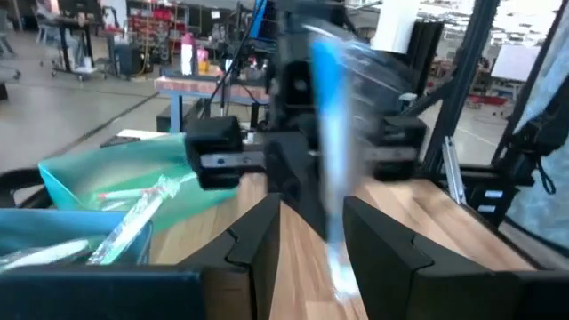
The side of the gripper that the grey bin at (32, 227) is on is the left.
In this image, the depth of the grey bin at (32, 227) is roughly 29.4 cm.
